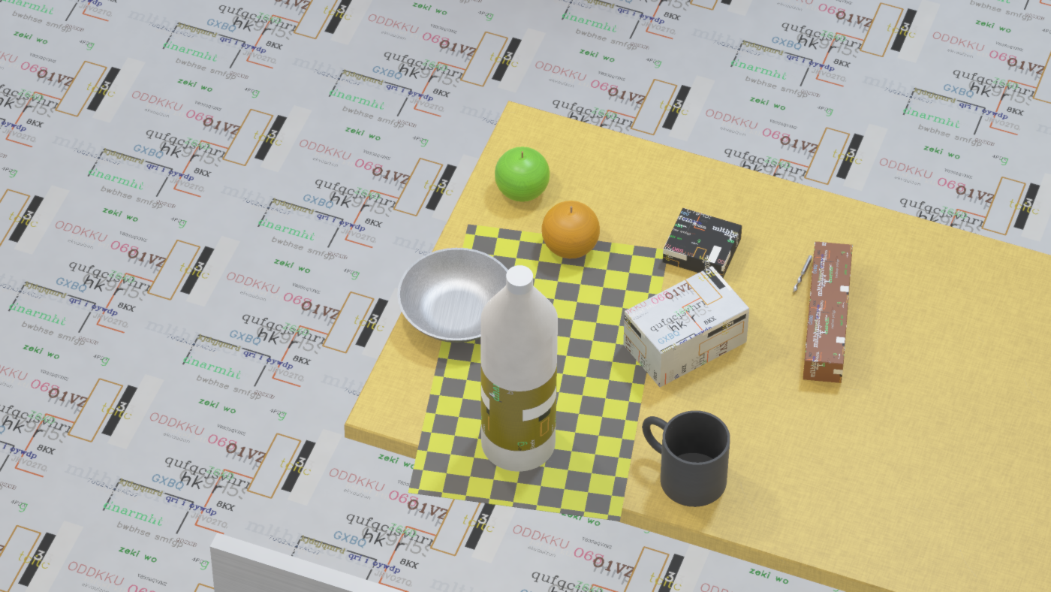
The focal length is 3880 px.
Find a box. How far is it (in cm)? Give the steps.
Pixel: (685, 326)
Opposite edges: (632, 354), (739, 298)
Apparent size = sqrt((739 - 632)^2 + (354 - 298)^2) = 121 px
Physical size ≈ 14.6 cm
Distance from the camera = focal length * physical size / apparent size = 3880 * 14.6 / 121 = 468.2 cm
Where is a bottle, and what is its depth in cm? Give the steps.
Pixel: (519, 374)
Opposite edges: (480, 368), (556, 368)
Apparent size = 556 - 480 = 76 px
Physical size ≈ 8.7 cm
Distance from the camera = focal length * physical size / apparent size = 3880 * 8.7 / 76 = 444.2 cm
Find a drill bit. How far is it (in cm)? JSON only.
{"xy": [802, 273], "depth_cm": 476.3}
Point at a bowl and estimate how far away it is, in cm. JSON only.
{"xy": [450, 292], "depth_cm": 474.1}
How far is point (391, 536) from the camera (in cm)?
555.1
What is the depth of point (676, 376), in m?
4.661
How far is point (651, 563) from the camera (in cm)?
552.4
